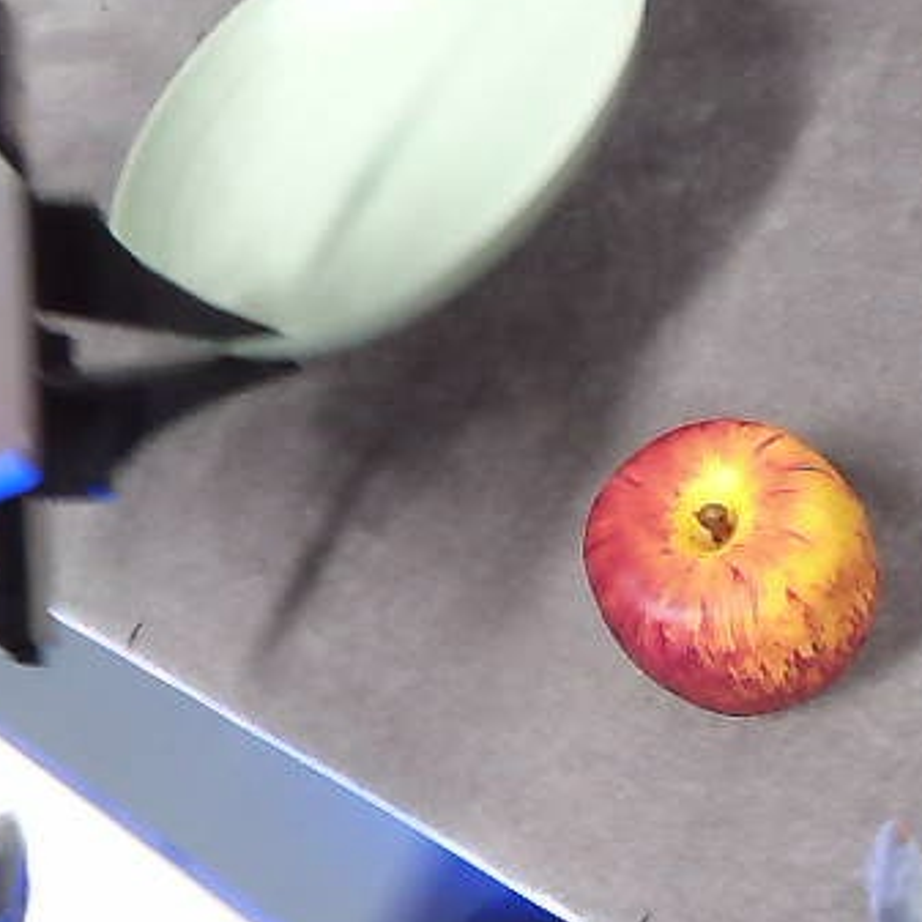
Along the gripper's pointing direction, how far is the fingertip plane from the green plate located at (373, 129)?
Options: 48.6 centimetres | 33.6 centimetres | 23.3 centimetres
33.6 centimetres

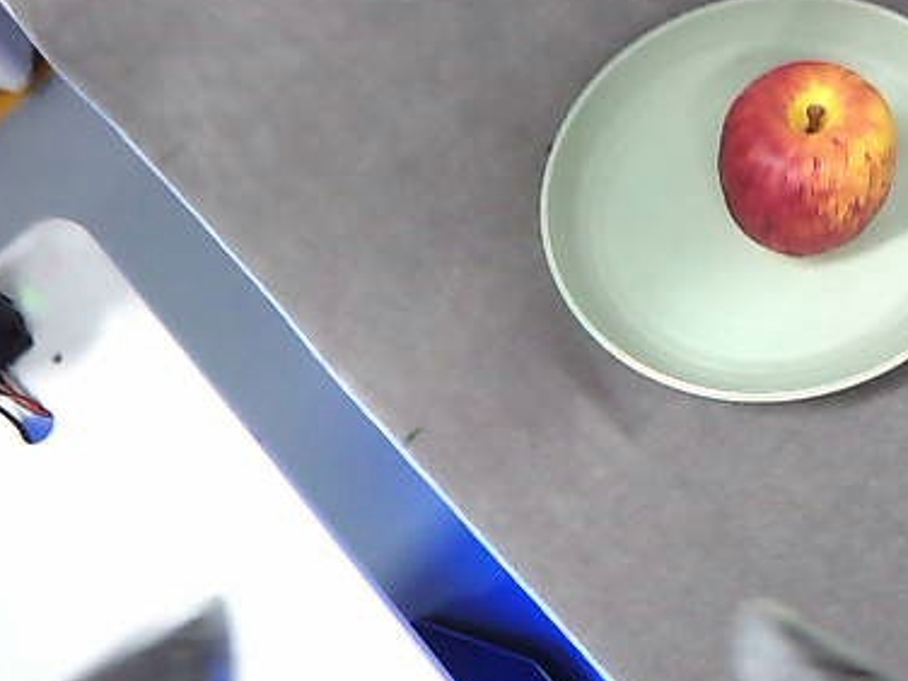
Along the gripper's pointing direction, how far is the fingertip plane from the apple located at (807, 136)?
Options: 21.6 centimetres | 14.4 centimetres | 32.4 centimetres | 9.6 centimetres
32.4 centimetres

